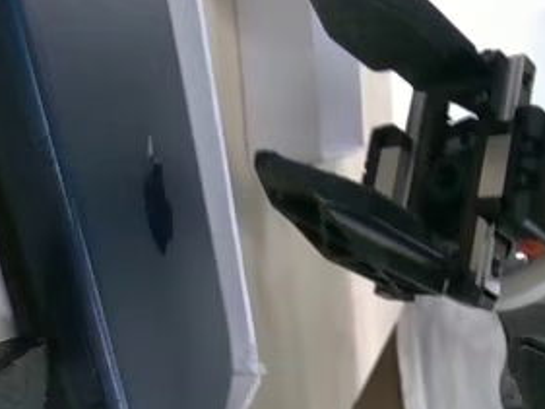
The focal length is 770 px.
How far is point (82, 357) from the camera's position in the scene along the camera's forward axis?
109mm

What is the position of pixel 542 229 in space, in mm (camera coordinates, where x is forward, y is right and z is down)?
(230, 79, 8)

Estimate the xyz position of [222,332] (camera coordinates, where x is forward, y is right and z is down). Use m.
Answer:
(0.190, -0.013, 0.032)

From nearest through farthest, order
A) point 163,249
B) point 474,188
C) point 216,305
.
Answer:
1. point 163,249
2. point 216,305
3. point 474,188

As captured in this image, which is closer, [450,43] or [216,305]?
[216,305]

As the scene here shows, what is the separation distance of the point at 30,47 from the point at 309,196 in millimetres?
104

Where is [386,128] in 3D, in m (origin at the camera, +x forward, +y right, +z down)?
(0.260, 0.037, -0.024)

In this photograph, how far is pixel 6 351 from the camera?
8.8cm

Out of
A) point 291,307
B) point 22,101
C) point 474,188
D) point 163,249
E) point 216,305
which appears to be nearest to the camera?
point 22,101

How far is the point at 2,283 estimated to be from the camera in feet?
0.353

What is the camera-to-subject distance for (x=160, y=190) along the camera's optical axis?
0.489ft

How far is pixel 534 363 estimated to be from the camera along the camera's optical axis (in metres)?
0.101

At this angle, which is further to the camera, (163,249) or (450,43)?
(450,43)

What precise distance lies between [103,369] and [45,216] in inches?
0.95

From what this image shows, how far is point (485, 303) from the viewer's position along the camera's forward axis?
22.7 centimetres

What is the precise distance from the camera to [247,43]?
332mm

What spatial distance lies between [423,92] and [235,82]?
94 millimetres

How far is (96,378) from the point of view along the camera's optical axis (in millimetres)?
110

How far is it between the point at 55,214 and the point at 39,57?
0.021 m

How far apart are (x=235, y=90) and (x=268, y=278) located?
0.264 ft

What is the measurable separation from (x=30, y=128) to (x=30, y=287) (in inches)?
0.90

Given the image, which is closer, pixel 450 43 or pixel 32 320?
pixel 32 320

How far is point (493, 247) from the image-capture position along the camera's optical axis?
230 mm
